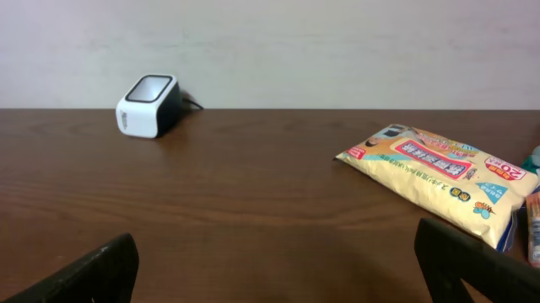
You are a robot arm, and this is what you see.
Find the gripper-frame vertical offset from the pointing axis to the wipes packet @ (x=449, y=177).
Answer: 9.3 cm down
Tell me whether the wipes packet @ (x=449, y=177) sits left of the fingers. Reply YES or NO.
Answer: NO
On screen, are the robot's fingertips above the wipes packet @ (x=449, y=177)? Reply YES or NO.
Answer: NO
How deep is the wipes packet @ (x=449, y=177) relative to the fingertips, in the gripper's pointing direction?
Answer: about 21.2 cm
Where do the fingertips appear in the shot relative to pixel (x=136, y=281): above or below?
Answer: above
